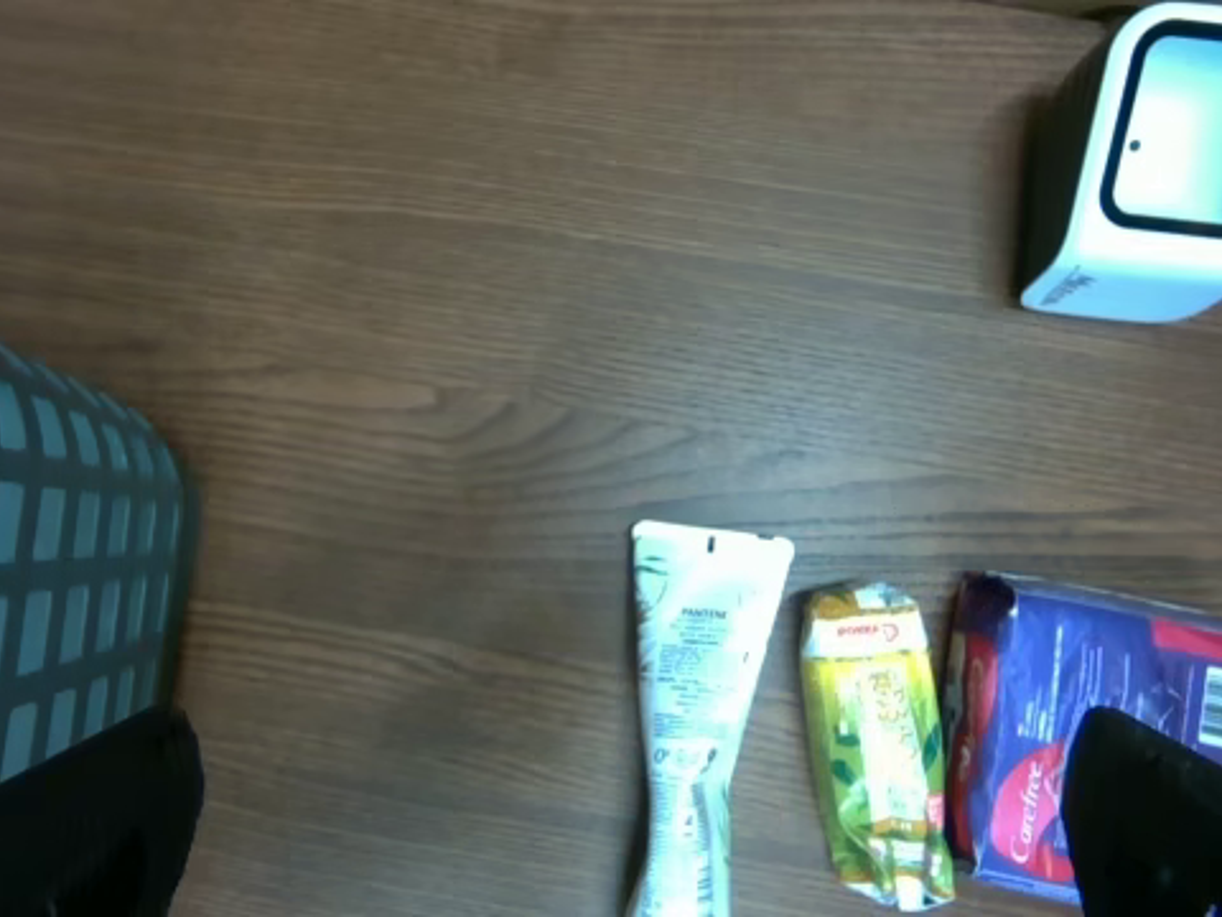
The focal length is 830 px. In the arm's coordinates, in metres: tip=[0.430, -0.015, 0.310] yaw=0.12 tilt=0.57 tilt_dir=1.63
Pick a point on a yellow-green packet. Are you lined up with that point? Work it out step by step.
Yellow-green packet: pixel (866, 673)
Where the gripper would land: (594, 602)
Error right in the picture ≈ 0.121 m
Error up in the picture ≈ -0.028 m
Picture right, in the arm's axes = (cos(yaw), sin(yaw)) = (cos(0.12), sin(0.12)) = (0.993, 0.120)
Picture up, in the arm's axes = (-sin(yaw), cos(yaw)) = (-0.120, 0.993)
Move = error right × picture right + error up × picture up = 0.121 × (0.993, 0.120) + (-0.028) × (-0.120, 0.993) = (0.124, -0.013) m
Goal = tip + move = (0.430, -0.015) + (0.124, -0.013) = (0.554, -0.028) m
Distance to move = √(0.124² + (-0.013)²) = 0.125 m
Lined up (within 0.02 m)? 0.125 ≥ 0.02, so no
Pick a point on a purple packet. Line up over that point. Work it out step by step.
Purple packet: pixel (1065, 650)
Where the gripper would land: (594, 602)
Error right in the picture ≈ 0.202 m
Error up in the picture ≈ -0.016 m
Picture right, in the arm's axes = (cos(yaw), sin(yaw)) = (cos(0.12), sin(0.12)) = (0.993, 0.120)
Picture up, in the arm's axes = (-sin(yaw), cos(yaw)) = (-0.120, 0.993)
Move = error right × picture right + error up × picture up = 0.202 × (0.993, 0.120) + (-0.016) × (-0.120, 0.993) = (0.203, 0.008) m
Goal = tip + move = (0.430, -0.015) + (0.203, 0.008) = (0.633, -0.007) m
Distance to move = √(0.203² + 0.008²) = 0.203 m
Lined up already (within 0.02 m)? 0.203 ≥ 0.02, so no
